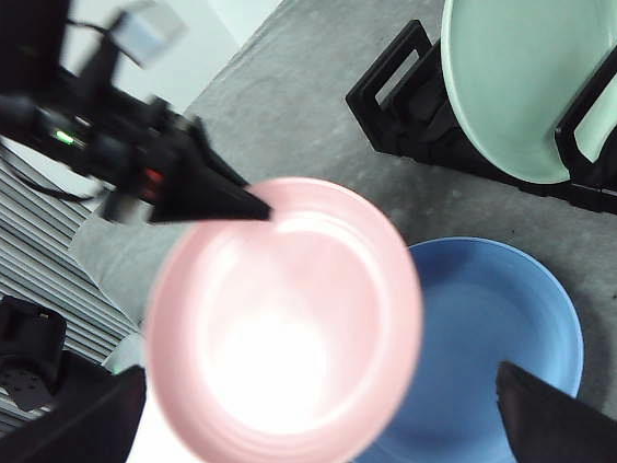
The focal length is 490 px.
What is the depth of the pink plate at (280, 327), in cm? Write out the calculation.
True size ≈ 18.1 cm
Edges: (165, 416), (407, 252)
Size in the image = √((407 - 165)² + (416 - 252)²) = 292 px
Distance = focal length × true size / size in the image = 490 × 18.1 / 292 = 30.4 cm
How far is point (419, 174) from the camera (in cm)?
51.0
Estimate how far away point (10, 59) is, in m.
0.26
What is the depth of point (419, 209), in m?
0.48
